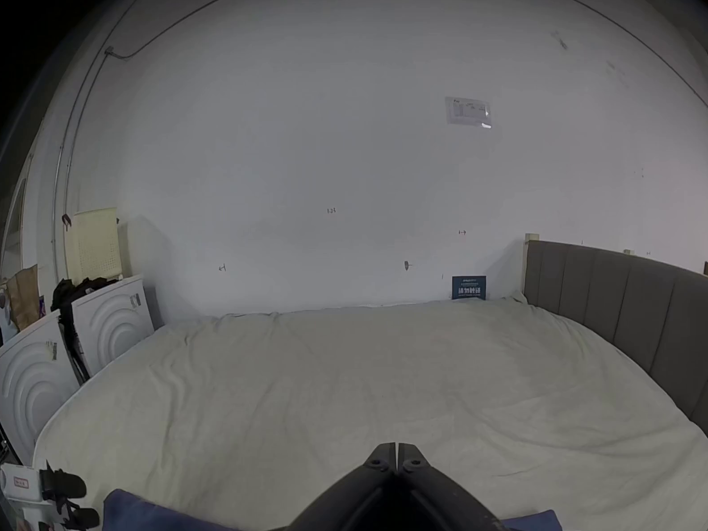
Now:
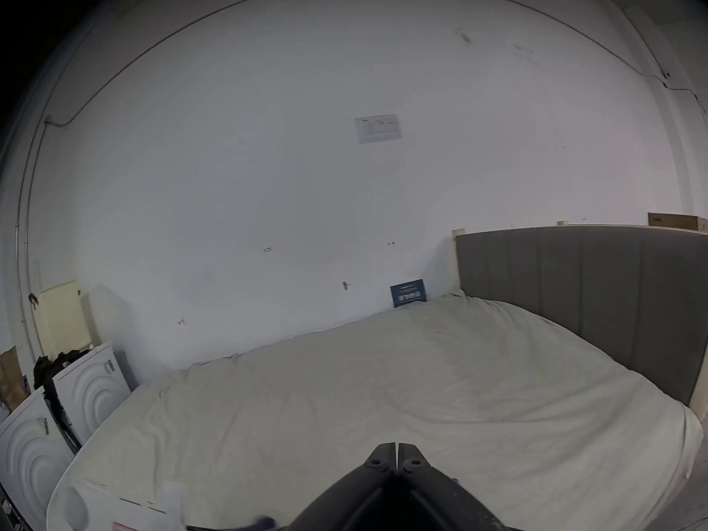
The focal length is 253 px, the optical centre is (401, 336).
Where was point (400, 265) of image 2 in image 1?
[466, 257]
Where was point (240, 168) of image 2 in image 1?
[317, 122]
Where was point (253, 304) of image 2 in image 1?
[304, 265]
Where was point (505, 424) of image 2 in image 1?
[583, 454]
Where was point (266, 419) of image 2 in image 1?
[311, 395]
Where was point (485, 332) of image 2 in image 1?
[555, 349]
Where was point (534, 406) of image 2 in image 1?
[609, 439]
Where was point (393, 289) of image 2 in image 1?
[454, 279]
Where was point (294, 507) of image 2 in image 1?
hidden
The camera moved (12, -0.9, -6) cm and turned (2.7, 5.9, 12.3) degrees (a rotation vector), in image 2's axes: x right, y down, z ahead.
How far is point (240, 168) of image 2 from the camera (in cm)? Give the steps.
Match in image 1: (317, 122)
Lens distortion: too large to triangulate
Depth by eye ≈ 91.5 cm
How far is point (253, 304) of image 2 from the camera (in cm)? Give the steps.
Match in image 1: (304, 265)
Lens distortion: too large to triangulate
Depth by eye ≈ 114.5 cm
